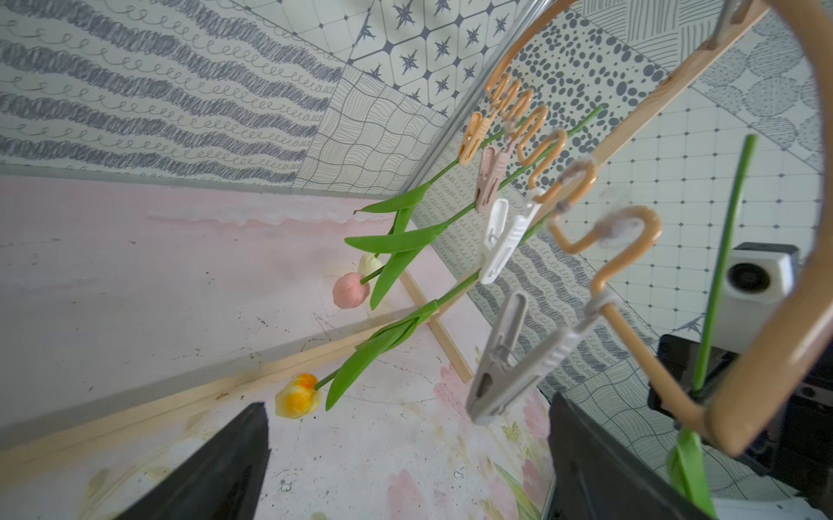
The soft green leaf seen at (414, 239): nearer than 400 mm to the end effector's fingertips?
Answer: yep
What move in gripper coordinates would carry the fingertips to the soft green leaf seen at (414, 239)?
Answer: right by 4 mm, down by 30 mm, forward by 199 mm
